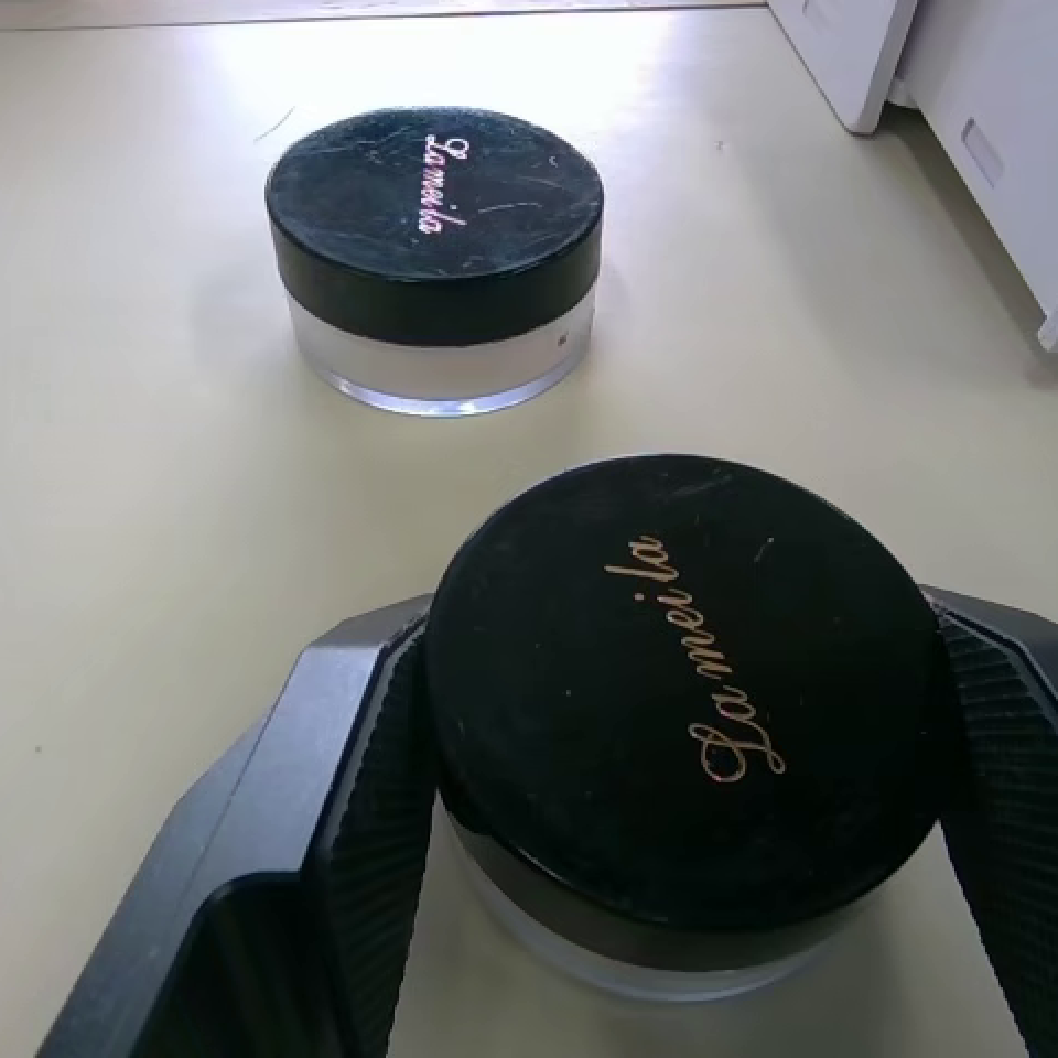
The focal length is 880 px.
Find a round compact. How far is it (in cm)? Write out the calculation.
Location: (437, 230)
Endpoints: (278, 262), (598, 262)
Span in pixels = 598 - 278 = 320 px
Real span: about 4.9 cm
Distance from the camera = focal length * real span / span in pixels = 880 * 4.9 / 320 = 13.5 cm
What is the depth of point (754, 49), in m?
0.237
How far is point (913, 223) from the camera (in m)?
0.186
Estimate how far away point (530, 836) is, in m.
0.069
